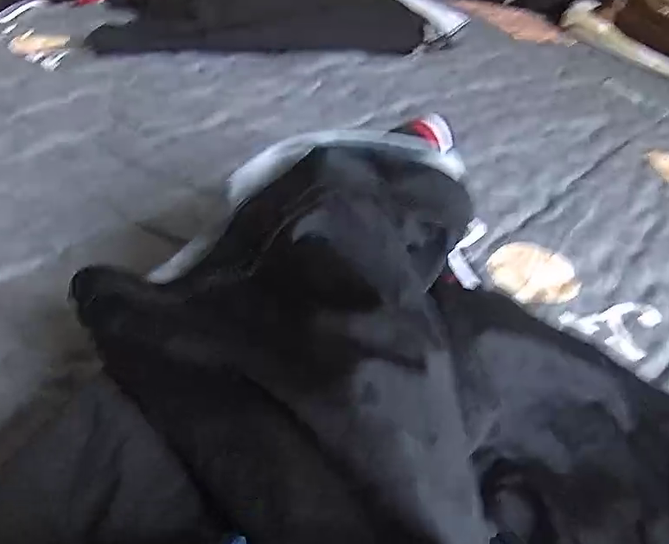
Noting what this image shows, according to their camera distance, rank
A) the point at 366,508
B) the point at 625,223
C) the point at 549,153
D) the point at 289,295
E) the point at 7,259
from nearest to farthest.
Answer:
1. the point at 366,508
2. the point at 289,295
3. the point at 7,259
4. the point at 625,223
5. the point at 549,153

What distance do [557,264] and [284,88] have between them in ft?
1.065

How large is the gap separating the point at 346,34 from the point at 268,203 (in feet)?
1.747

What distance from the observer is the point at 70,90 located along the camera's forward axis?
53.6cm

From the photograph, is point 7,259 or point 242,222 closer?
point 242,222

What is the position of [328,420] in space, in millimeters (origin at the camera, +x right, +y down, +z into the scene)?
(-2, 45, 192)

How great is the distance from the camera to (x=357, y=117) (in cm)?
59.1

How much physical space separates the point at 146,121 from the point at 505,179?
0.998 ft

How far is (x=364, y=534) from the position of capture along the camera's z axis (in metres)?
0.173

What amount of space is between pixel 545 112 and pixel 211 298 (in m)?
0.661

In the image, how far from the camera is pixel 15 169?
0.404m

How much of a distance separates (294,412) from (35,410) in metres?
0.119

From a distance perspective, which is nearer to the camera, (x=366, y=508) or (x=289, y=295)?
(x=366, y=508)

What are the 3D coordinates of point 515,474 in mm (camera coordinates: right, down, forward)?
(71, 78, 237)

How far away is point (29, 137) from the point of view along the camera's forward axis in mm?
449

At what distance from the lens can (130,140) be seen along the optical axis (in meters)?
0.468

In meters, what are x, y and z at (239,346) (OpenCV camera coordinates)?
(-0.032, 0.024, 0.213)

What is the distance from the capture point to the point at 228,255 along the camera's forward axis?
0.841ft

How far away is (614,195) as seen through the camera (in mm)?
586

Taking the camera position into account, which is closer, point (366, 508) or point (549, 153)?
point (366, 508)

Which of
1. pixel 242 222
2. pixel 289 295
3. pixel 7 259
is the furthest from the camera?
pixel 7 259

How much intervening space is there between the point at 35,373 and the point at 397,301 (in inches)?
6.27

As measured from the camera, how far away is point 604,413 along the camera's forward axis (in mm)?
298
